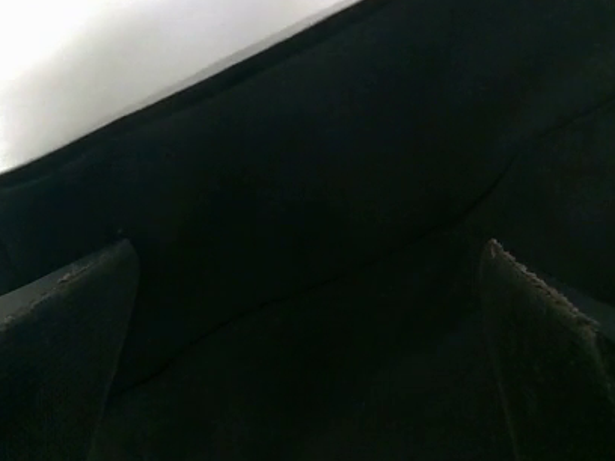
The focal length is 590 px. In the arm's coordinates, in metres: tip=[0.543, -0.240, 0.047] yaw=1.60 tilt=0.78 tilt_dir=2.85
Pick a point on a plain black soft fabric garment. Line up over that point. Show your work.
Plain black soft fabric garment: pixel (581, 92)
Going straight down, the gripper lands at: (287, 230)
Gap right in the image ≈ 0.096 m
Gap up in the image ≈ 0.039 m
Image right, in the arm's axes = (cos(yaw), sin(yaw)) = (cos(1.60), sin(1.60)) = (-0.029, 1.000)
Image up, in the arm's axes = (-sin(yaw), cos(yaw)) = (-1.000, -0.029)
Move = gap right · image right + gap up · image up = 0.096 · (-0.029, 1.000) + 0.039 · (-1.000, -0.029) = (-0.042, 0.095) m
Target = tip + move = (0.543, -0.240) + (-0.042, 0.095) = (0.501, -0.145) m
Distance to move = √((-0.042)² + 0.095²) = 0.104 m
Already lined up (within 0.02 m)? 0.104 ≥ 0.02, so no
